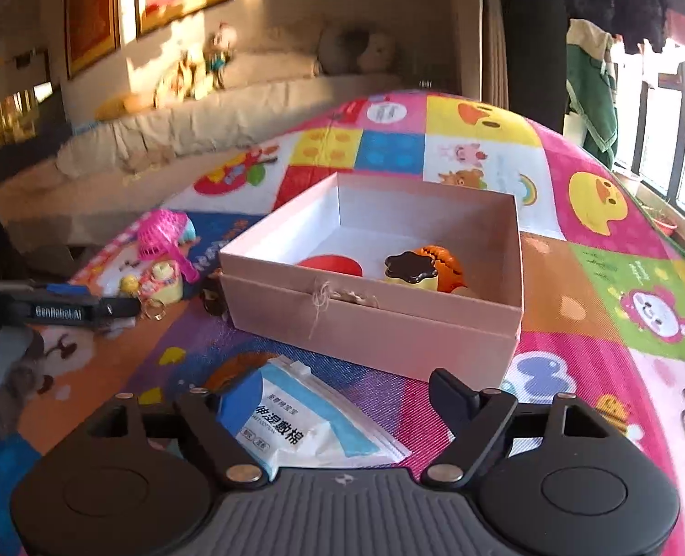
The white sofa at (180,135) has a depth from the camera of 139.9 centimeters.
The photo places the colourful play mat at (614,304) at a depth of 27.2 centimeters.
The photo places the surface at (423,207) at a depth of 34.4 centimeters.
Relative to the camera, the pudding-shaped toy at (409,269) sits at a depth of 23.7 centimeters.
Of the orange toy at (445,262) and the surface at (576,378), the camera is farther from the orange toy at (445,262).
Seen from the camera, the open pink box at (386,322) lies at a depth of 18.9 centimeters.
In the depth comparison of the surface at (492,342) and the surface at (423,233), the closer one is the surface at (492,342).
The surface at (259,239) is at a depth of 26.1 centimeters.
